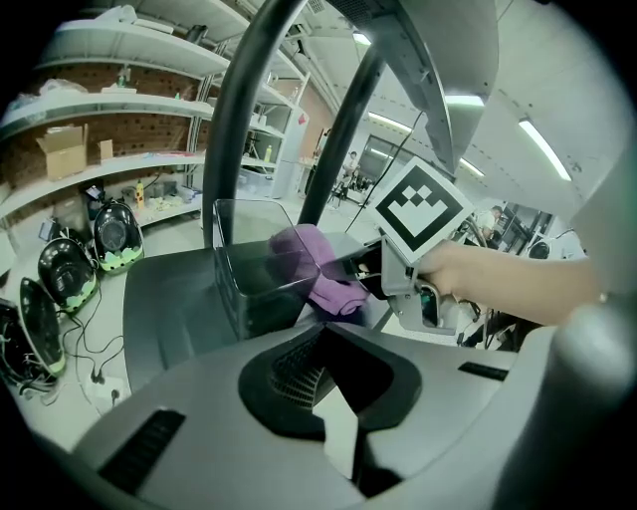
more distant: the point at (x=289, y=268) or the point at (x=409, y=333): the point at (x=409, y=333)
the point at (x=373, y=307) depth value: 23.8 cm
distant one of the point at (x=287, y=118), the point at (x=371, y=151): the point at (x=371, y=151)
proximity winner the point at (x=420, y=130) vs the point at (x=398, y=198): the point at (x=398, y=198)
